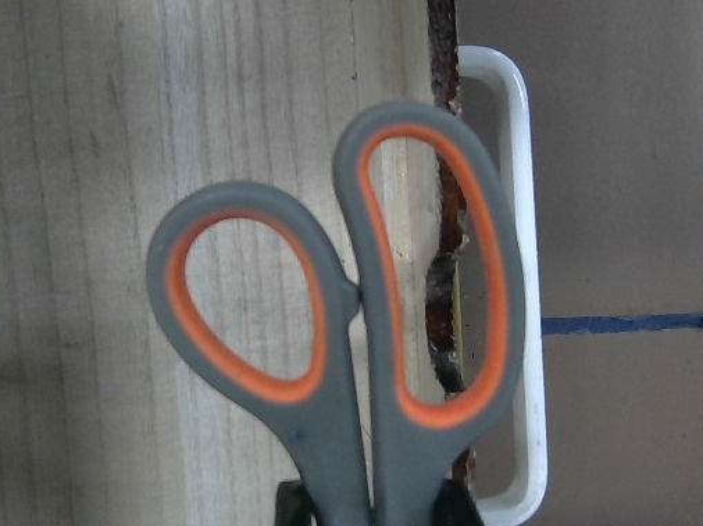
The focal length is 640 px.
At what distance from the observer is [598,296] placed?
0.387 metres

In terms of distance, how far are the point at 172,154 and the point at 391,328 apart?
148 mm

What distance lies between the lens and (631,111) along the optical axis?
0.388 m

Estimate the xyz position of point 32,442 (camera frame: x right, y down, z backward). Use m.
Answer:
(-0.123, 0.069, -0.241)

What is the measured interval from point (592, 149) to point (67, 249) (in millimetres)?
296

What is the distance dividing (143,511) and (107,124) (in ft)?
0.494

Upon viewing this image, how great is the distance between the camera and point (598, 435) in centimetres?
38.8

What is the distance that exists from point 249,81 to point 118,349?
115 millimetres

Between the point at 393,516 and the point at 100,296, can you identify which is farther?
the point at 100,296

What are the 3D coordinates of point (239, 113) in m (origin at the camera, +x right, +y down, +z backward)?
(-0.043, -0.058, -0.249)

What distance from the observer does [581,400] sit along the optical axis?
15.23 inches

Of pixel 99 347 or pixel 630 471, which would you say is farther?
pixel 630 471

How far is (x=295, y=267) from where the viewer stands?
253 mm

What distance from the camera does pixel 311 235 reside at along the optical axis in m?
0.130

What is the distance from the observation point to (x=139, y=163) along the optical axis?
0.803 ft

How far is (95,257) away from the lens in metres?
0.243

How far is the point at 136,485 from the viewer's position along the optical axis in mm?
245

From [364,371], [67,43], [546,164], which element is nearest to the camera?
[364,371]

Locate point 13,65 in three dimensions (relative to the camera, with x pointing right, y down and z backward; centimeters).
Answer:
(-12.6, -7.4, -23.8)

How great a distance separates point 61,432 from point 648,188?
341mm

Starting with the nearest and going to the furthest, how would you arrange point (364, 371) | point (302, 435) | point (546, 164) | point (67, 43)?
point (302, 435)
point (364, 371)
point (67, 43)
point (546, 164)

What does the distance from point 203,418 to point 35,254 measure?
9.0 cm
